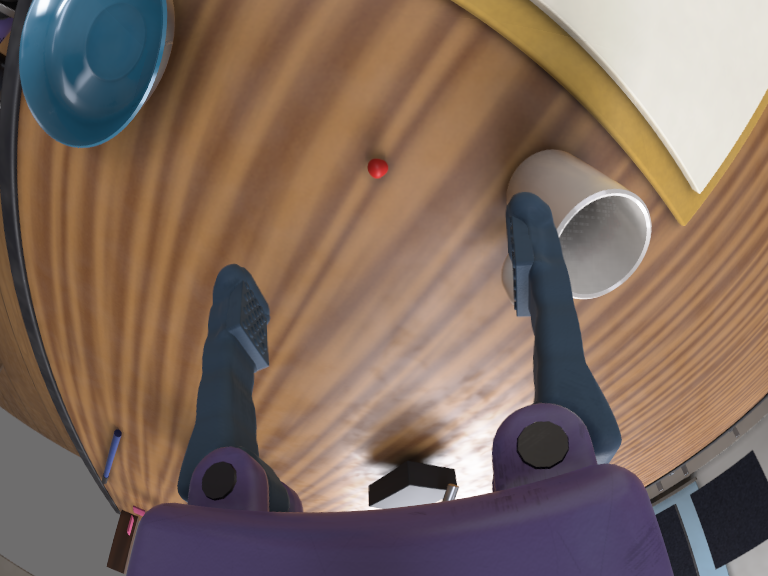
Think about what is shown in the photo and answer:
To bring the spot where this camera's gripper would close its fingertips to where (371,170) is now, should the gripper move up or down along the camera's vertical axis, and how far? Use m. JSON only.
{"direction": "up", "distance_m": 0.066}

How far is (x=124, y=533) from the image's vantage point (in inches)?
35.94

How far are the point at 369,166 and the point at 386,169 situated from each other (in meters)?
0.012

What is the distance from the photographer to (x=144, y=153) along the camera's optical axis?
0.212 m

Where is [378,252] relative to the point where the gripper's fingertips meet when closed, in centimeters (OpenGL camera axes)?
(-0.2, 1.6, -14.0)

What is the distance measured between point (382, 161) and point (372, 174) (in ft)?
0.036

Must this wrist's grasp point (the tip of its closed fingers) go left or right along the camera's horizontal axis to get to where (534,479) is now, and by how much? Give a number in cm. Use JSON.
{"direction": "right", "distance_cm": 2.7}

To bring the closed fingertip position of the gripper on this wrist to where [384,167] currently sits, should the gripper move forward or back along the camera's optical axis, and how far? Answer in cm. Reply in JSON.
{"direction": "forward", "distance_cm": 8.8}

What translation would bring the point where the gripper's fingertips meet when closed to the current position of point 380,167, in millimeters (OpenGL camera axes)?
(0, 67, -86)

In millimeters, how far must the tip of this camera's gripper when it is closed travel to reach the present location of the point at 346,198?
126

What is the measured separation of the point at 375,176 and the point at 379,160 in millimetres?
11

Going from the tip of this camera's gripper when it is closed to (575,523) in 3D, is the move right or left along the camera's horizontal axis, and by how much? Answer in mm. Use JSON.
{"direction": "right", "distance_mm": 26}

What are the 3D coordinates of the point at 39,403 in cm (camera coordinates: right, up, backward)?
(-312.9, -104.9, -193.8)

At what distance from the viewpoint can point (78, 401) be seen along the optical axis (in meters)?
0.435

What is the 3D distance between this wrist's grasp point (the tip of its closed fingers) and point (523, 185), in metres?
0.136

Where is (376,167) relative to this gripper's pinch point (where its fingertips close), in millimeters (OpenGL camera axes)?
(-2, 67, -85)

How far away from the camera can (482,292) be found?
0.992 feet

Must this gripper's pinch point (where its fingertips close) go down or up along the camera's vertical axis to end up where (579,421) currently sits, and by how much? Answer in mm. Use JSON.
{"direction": "down", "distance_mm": 36}

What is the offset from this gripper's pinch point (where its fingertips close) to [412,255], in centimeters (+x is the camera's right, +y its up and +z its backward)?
(2.6, 1.4, -14.3)

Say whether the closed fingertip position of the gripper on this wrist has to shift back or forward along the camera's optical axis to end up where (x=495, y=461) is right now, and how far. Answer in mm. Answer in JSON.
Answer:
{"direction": "back", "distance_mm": 83}
